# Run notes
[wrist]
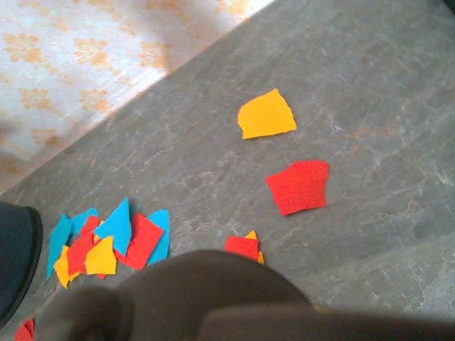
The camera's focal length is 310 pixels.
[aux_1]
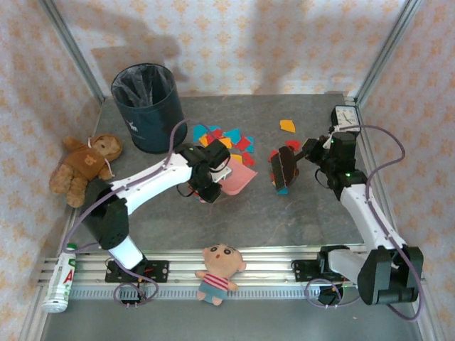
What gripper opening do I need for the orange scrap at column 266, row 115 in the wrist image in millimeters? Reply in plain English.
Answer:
62 mm or so.
